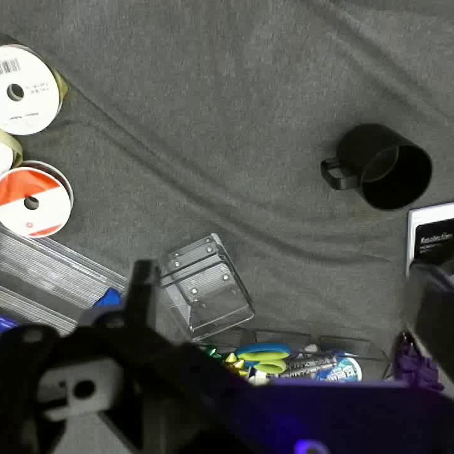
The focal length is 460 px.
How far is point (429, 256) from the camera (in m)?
0.704
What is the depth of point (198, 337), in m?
0.725
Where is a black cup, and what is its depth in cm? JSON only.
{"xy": [380, 178], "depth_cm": 61.7}
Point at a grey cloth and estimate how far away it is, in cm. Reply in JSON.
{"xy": [223, 87], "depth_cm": 57.2}
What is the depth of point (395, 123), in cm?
60.6
